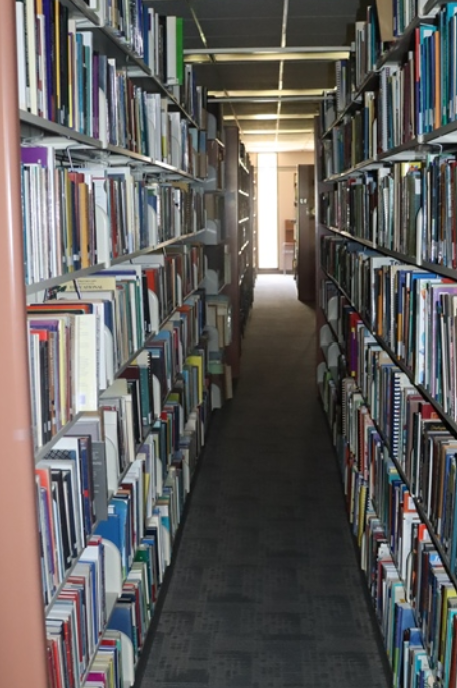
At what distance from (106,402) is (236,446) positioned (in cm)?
304

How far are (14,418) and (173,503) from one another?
7.93 ft

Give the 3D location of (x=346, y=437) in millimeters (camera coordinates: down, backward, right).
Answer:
(515, -4460, 653)

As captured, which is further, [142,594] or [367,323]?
[367,323]

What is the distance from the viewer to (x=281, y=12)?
17.0ft

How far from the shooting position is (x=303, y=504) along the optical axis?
4573 mm

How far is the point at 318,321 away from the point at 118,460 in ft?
15.0

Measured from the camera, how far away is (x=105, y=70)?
8.39 ft

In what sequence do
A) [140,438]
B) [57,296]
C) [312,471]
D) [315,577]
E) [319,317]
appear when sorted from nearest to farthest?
[57,296] → [140,438] → [315,577] → [312,471] → [319,317]

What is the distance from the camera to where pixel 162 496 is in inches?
144

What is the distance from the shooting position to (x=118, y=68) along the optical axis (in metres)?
3.21

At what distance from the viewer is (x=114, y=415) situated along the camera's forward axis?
2605 mm

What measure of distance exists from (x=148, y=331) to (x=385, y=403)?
3.35ft

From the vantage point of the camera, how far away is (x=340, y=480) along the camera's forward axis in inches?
193

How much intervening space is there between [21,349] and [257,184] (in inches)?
653

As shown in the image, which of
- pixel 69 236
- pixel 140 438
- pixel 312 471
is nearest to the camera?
pixel 69 236

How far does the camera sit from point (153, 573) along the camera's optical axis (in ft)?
10.6

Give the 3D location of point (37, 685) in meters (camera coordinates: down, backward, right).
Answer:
(0.71, -1.65, -0.40)

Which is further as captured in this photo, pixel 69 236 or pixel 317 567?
pixel 317 567

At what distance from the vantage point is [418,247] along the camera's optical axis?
8.15ft

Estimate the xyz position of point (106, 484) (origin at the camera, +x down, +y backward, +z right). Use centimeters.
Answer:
(41, -233, -35)

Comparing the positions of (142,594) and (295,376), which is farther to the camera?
(295,376)

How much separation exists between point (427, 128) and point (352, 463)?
6.89ft
